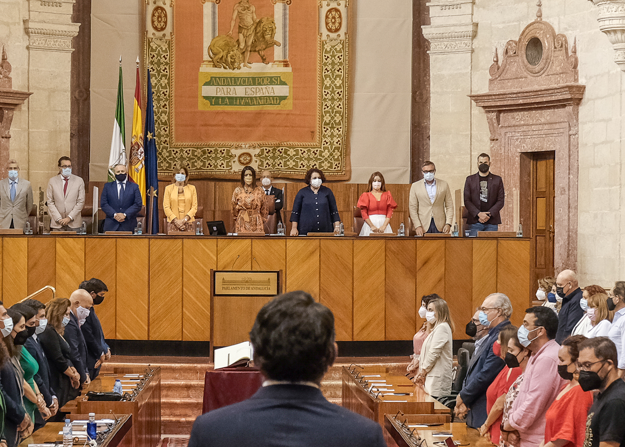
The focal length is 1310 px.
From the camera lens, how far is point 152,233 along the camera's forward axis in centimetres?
1486

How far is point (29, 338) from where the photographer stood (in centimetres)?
949

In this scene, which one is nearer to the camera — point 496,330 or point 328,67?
point 496,330

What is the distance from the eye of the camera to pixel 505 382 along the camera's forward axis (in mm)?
8401

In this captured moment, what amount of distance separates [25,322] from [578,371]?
432cm

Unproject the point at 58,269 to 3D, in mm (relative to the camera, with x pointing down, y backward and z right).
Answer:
(486, -13678, -2656)

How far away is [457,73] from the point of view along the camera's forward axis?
16903 mm

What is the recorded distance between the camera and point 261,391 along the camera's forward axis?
9.93 ft

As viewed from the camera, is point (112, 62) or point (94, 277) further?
point (112, 62)

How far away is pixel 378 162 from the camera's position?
17578 millimetres

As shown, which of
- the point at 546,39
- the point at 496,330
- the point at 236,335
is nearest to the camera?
the point at 496,330

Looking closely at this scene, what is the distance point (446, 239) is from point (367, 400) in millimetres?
4541

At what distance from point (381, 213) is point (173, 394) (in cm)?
348

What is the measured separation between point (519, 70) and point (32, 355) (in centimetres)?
880

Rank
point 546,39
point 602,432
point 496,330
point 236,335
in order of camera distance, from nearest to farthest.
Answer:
point 602,432, point 496,330, point 236,335, point 546,39

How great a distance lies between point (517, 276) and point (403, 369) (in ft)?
6.20

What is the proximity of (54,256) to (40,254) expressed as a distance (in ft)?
0.48

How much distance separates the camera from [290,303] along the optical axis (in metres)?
2.98

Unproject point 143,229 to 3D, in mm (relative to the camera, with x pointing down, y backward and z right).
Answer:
(72, -15308, -1974)

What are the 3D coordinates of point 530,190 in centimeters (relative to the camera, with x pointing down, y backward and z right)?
(-41, -1626, 269)

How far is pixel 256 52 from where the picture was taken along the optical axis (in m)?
17.8

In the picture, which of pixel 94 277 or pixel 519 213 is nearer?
pixel 94 277

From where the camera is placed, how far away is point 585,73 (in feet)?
49.6
